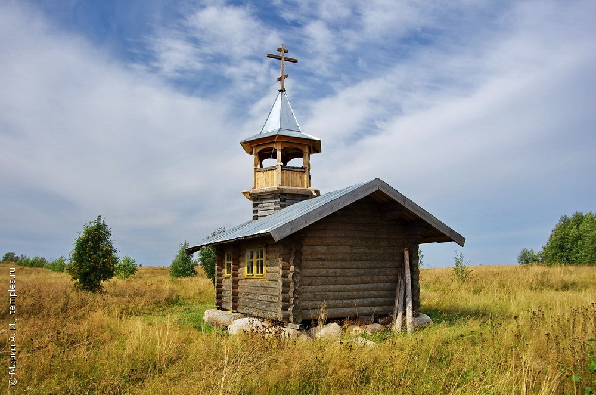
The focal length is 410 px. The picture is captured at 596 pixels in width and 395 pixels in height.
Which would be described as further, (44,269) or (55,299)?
(44,269)

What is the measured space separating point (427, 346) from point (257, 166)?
12.6 metres

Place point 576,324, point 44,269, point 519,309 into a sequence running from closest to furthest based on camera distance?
point 576,324, point 519,309, point 44,269

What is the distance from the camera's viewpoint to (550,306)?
12.4 metres

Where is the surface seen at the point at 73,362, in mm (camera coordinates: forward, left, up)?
(6945, 3796, -2788)

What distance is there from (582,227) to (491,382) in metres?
42.7

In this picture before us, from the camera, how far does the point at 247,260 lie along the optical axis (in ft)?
43.5

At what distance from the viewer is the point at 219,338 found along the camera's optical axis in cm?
864

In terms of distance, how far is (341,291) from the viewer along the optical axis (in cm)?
1144

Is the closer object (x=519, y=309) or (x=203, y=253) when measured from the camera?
(x=519, y=309)

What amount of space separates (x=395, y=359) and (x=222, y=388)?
2968 mm

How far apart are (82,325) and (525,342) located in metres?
9.32

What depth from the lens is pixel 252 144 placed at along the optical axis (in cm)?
1889

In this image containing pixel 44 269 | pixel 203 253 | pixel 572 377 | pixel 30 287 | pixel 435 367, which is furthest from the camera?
pixel 44 269

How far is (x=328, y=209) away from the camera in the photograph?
34.2 ft

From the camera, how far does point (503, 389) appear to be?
5.54 meters

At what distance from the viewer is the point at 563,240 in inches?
1684

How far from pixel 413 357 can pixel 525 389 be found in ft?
6.59

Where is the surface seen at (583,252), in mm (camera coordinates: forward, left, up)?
(35781, -24852, -4804)

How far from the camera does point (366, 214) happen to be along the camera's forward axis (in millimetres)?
12039

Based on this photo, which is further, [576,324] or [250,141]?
[250,141]

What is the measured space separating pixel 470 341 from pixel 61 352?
792cm

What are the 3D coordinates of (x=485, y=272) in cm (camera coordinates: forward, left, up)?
(2353, -1074, -429)
